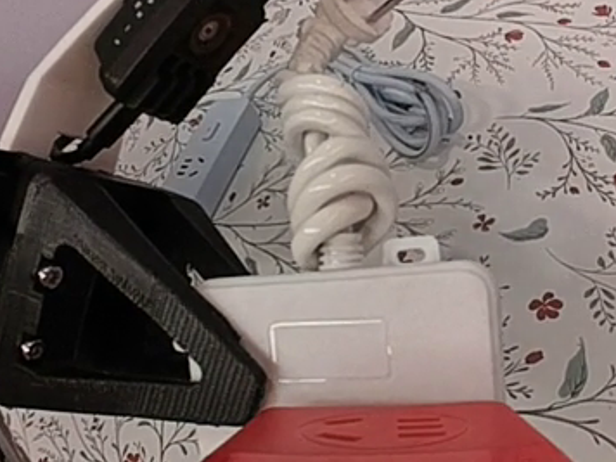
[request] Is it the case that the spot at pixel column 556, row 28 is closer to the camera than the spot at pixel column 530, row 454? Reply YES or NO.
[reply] NO.
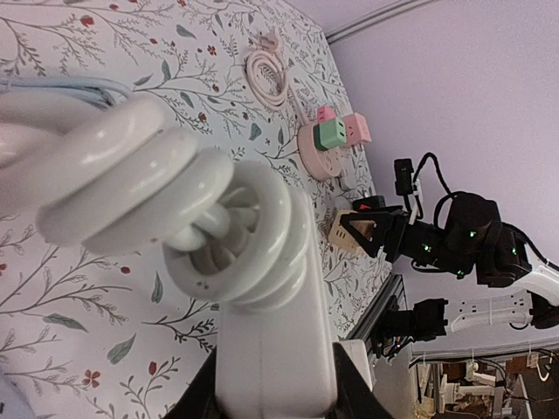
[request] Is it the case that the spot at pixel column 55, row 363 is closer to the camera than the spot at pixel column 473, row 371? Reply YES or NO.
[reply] YES.
